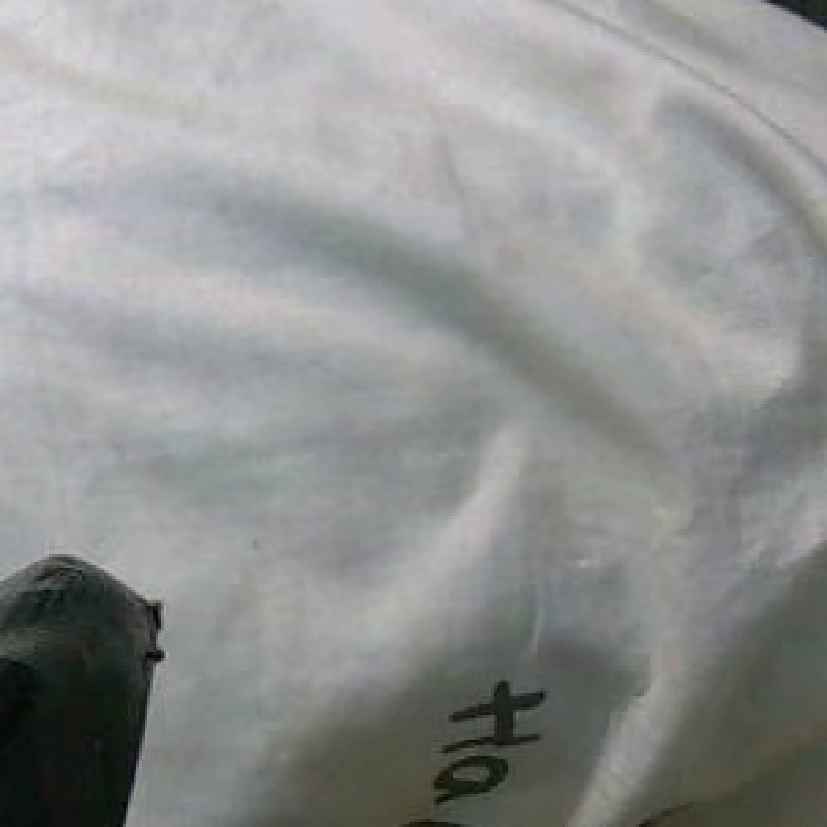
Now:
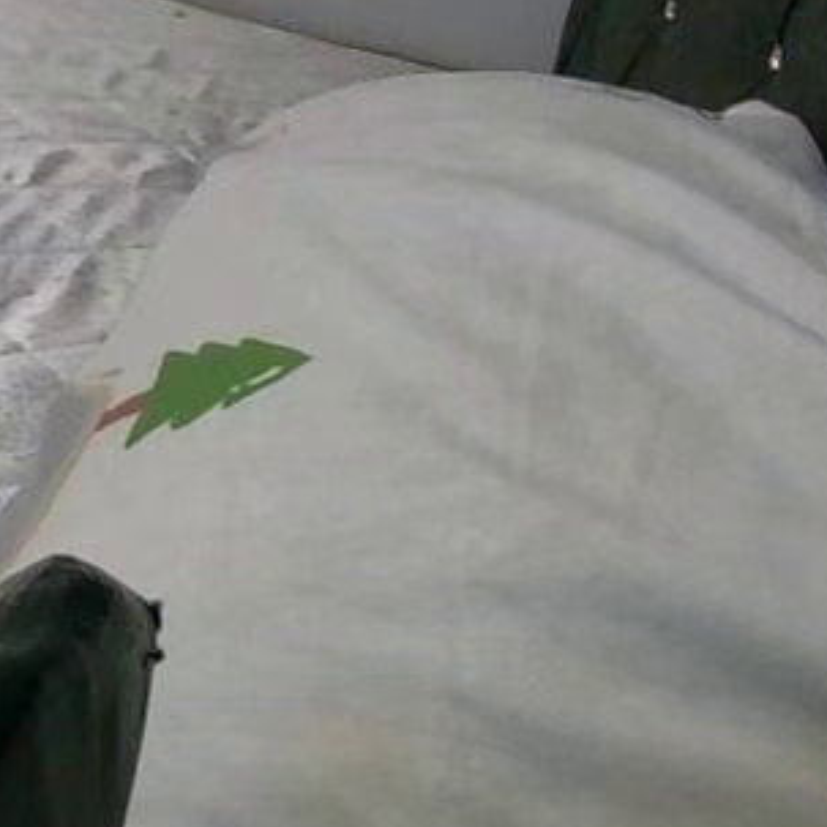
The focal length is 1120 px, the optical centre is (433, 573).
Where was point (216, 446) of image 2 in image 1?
out of view
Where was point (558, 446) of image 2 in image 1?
[142, 62]
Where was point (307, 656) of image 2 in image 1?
out of view
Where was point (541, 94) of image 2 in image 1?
out of view
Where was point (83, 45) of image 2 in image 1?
out of view
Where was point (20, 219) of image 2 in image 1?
out of view
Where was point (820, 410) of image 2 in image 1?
[407, 4]
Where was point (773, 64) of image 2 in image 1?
out of view
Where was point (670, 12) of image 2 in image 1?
out of view
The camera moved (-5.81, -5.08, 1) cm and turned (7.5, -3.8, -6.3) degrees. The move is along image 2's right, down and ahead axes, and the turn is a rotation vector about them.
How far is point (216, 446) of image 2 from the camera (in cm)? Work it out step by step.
Same point in image 1: out of view, so can't triangulate
Estimated depth ≈ 24.4 cm
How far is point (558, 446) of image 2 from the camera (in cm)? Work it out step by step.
Same point in image 1: (142, 62)
Lens distortion: small
Without the rotation = (142, 62) rotated by (-7.5, 3.8, 6.3) degrees = (279, 213)
Disparity in x = 279 - 558 = -279 px
Pixels from centre = 279 - 433 = -154 px
Depth = (focal length · move right - pixels from centre · move ahead) / disparity = (1120 · (-5.81) - (-154) · 1) / (-279) = (-6507.2 - (-154)) / (-279) = -6353.2 / (-279) = 22.8 cm
